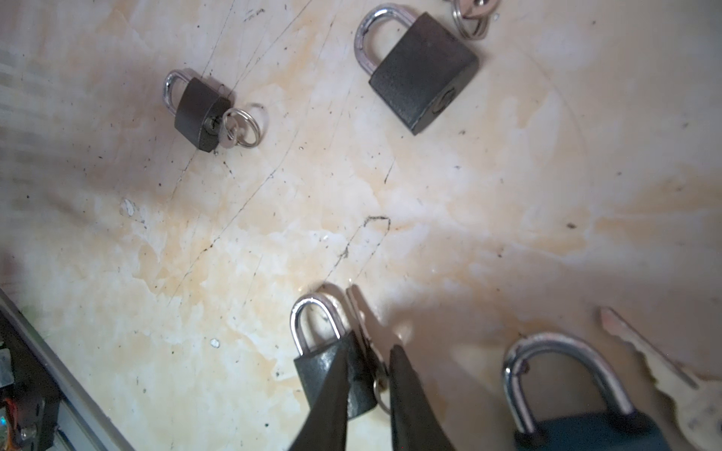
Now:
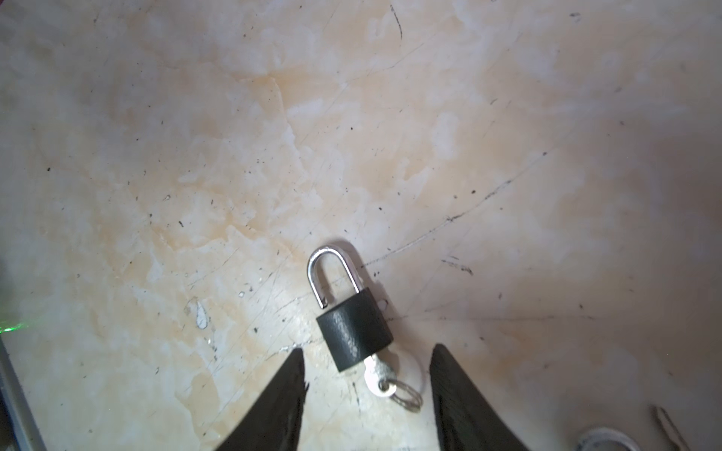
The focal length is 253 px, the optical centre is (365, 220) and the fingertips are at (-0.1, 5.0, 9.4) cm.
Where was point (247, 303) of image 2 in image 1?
[150, 171]
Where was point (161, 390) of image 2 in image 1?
[125, 280]
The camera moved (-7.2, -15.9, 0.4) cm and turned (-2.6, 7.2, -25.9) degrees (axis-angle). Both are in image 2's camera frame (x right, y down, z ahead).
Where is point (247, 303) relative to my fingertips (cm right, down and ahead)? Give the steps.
Same point in image 1: (150, 171)
Lens distortion: small
Without the rotation = (150, 171) rotated by (2.6, -7.2, 25.9) degrees = (139, 43)
Disparity in y = 43 − 303 = -260 px
Pixels from centre = 43 − 220 = -177 px
Depth = (focal length × move down − pixels from centre × move ahead) / disparity = (253 × (-15.9) − (-177) × 0.4) / (-260) = (-4022.7 − (-70.8)) / (-260) = -3951.9 / (-260) = 15.2 cm
Right of the camera ≈ -7.1 cm
Down from the camera ≈ 4.7 cm
Offset = (right, down, depth) − fingertips = (-7.1, 4.7, 15.2) − (-0.1, 5.0, 9.4) = (-7.0, -0.3, 5.8) cm
Between the fingers? no
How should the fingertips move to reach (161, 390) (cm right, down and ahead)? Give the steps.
Same point in image 1: (125, 280)
Lens distortion: small
Without the rotation = (125, 280) rotated by (2.6, -7.2, 25.9) degrees = (57, 142)
Disparity in y = 142 − 390 = -248 px
Pixels from centre = 142 − 220 = -78 px
Depth = (focal length × move down − pixels from centre × move ahead) / disparity = (253 × (-15.9) − (-78) × 0.4) / (-248) = (-4022.7 − (-31.2)) / (-248) = -3991.5 / (-248) = 16.1 cm
Right of the camera ≈ -13.0 cm
Down from the camera ≈ 10.2 cm
Offset = (right, down, depth) − fingertips = (-13.0, 10.2, 16.1) − (-0.1, 5.0, 9.4) = (-12.9, 5.2, 6.7) cm
Between the fingers? no
